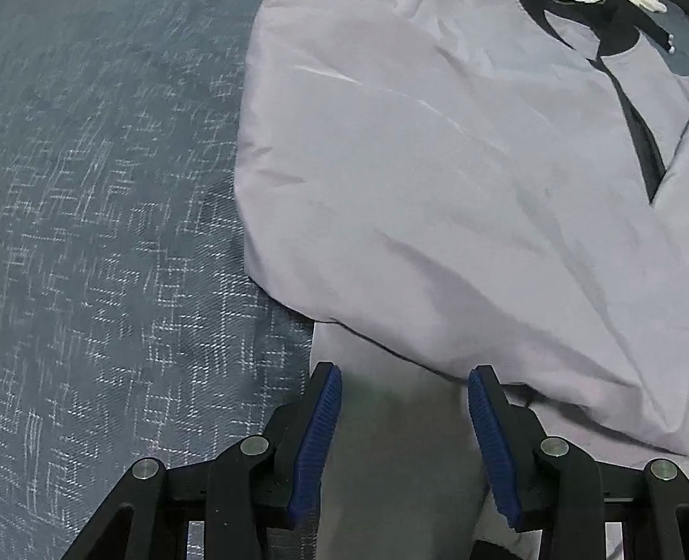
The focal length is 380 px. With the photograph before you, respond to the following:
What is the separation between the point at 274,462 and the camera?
77 mm

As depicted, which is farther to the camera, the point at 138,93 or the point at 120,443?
the point at 138,93

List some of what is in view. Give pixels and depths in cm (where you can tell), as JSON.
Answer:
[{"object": "pale lavender jacket", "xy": [463, 171], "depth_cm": 16.1}, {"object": "blue bedspread", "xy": [63, 220]}]

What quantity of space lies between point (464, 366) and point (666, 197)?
0.204 metres

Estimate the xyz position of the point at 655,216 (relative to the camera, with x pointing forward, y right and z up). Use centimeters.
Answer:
(18.8, 20.2, 4.2)

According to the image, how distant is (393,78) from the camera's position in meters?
0.182

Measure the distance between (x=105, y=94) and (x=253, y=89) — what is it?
4.98 inches

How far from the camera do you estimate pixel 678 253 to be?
7.06 inches

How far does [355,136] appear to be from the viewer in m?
0.164

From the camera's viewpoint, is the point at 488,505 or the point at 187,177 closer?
the point at 488,505

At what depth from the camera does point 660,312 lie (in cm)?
16.3

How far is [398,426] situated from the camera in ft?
0.477

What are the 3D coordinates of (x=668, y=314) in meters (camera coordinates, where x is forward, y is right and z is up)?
(0.163, 0.187, -0.022)

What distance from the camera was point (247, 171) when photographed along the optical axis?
0.157 metres

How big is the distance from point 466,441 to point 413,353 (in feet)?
0.143

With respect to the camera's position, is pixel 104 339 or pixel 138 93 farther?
pixel 138 93

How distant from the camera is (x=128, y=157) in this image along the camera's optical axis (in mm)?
181

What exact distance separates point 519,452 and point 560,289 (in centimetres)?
9.7
